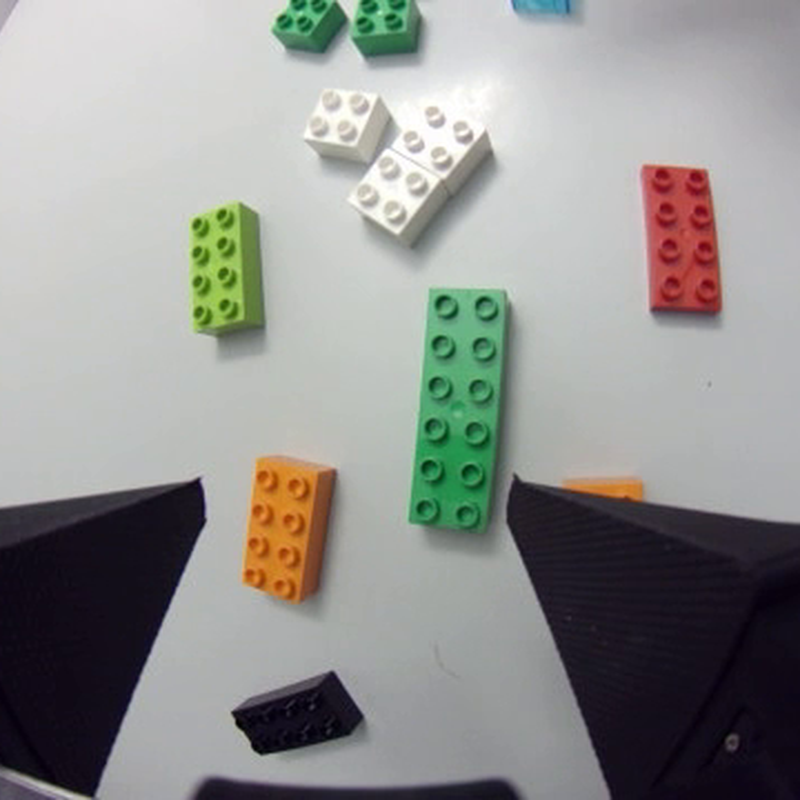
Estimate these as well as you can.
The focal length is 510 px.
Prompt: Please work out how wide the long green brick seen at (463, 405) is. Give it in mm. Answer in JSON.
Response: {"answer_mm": 32}

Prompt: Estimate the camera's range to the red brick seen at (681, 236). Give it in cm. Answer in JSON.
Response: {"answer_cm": 16.9}

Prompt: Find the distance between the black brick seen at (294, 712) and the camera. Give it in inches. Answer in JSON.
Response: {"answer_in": 7.9}

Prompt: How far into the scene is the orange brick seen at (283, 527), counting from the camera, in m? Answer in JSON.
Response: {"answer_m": 0.211}

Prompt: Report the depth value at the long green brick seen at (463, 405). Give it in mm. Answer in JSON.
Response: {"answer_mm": 190}

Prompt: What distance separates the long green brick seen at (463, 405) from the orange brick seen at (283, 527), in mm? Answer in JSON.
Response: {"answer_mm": 94}

